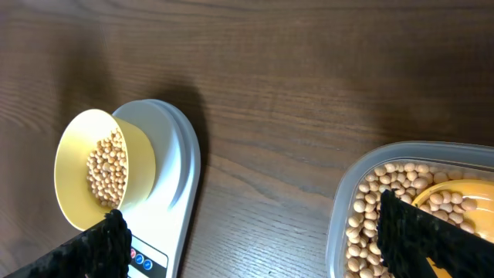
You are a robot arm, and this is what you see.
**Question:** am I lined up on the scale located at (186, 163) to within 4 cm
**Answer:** Nope

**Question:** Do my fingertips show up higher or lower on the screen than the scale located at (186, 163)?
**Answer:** Lower

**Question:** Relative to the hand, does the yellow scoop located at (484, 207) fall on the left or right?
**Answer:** Right

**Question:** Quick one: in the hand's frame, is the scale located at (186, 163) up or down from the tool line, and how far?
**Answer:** Down: 6.2 cm

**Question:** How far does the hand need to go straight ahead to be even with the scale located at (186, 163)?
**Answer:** About 15.6 cm

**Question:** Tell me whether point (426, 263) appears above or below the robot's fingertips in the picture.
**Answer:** Below

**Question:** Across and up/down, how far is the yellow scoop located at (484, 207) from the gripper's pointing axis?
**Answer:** Right: 13.3 cm; down: 2.1 cm

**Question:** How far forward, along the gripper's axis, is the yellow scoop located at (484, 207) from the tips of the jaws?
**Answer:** About 3.9 cm

